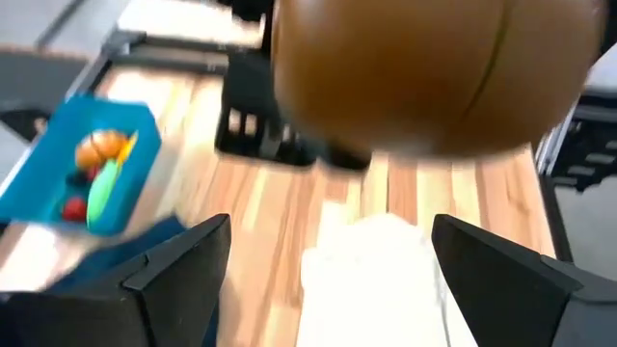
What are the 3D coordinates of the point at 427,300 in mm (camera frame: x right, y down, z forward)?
(136, 144, 361)

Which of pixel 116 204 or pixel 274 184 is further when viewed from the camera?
pixel 274 184

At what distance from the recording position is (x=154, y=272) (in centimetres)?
6.4

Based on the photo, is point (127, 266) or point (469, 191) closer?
point (127, 266)

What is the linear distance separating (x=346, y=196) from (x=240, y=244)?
0.527 ft

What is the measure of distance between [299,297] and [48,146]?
387 millimetres

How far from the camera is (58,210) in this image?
1.374 ft

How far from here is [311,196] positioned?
44.8 cm

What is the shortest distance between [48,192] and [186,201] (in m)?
0.180

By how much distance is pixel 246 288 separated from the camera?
0.385 m

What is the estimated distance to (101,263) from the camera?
36.9cm

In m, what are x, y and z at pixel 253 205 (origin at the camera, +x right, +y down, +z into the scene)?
(-0.081, 0.041, 0.439)

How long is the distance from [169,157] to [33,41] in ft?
6.945

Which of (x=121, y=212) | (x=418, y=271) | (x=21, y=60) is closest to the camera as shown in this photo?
(x=418, y=271)

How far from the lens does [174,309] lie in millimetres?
69

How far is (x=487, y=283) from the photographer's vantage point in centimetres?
8.0

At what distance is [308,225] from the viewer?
0.427 metres

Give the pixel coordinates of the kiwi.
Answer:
(435, 66)
